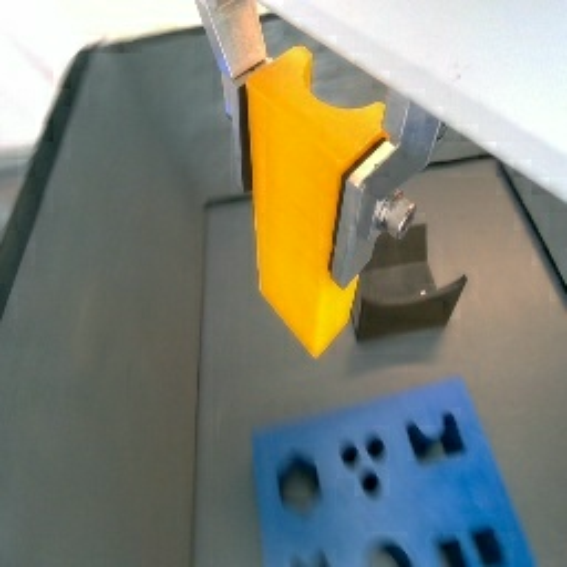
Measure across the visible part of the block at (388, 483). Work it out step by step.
True size ≈ 22.9 cm
Endpoints: (257, 497), (497, 472)
Size in pixels = √((497 − 257)² + (497 − 472)²) = 241 px
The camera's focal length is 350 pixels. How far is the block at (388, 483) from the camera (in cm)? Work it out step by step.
Depth = focal length × true size ÷ size in pixels = 350 × 22.9 ÷ 241 = 33.3 cm
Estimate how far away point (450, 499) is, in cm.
31.9
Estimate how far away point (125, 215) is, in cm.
44.9
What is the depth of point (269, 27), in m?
0.549
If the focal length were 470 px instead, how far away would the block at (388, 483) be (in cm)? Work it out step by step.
Depth = focal length × true size ÷ size in pixels = 470 × 22.9 ÷ 241 = 44.7 cm
